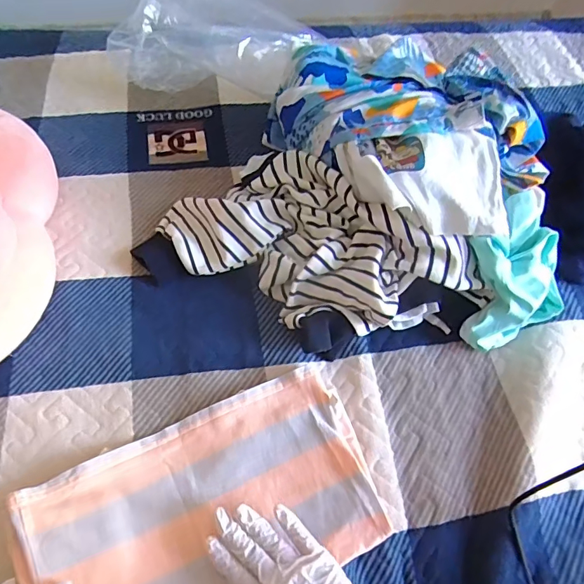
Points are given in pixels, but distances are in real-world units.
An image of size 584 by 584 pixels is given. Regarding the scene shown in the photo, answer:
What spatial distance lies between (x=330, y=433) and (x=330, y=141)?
0.350 meters

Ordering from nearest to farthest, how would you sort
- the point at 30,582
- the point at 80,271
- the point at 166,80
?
1. the point at 30,582
2. the point at 80,271
3. the point at 166,80

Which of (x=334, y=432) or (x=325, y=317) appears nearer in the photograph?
(x=334, y=432)

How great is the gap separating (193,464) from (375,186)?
1.188 feet

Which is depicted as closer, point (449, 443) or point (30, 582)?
point (30, 582)

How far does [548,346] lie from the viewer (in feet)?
1.789

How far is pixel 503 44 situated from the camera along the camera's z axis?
2.945 ft

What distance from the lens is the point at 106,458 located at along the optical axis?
46.3 centimetres

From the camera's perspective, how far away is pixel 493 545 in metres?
0.455

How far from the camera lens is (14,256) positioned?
513mm

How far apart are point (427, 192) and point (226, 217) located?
0.246 m

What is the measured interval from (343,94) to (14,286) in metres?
0.455

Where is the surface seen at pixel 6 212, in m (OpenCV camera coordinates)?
(-0.341, -0.095, 0.539)

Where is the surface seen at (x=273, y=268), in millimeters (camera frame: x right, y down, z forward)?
(-23, -30, 565)

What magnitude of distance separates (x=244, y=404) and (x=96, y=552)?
191 millimetres

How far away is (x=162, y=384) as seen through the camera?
51.9cm

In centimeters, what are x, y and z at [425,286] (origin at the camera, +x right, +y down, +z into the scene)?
(15.5, -0.6, 52.5)

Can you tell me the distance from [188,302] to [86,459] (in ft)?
0.684

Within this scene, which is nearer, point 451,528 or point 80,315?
point 451,528

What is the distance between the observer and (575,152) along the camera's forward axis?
60.7 centimetres

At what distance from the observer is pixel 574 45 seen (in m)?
0.902

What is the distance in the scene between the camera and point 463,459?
50.4 centimetres

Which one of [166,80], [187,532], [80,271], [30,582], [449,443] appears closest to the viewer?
[30,582]
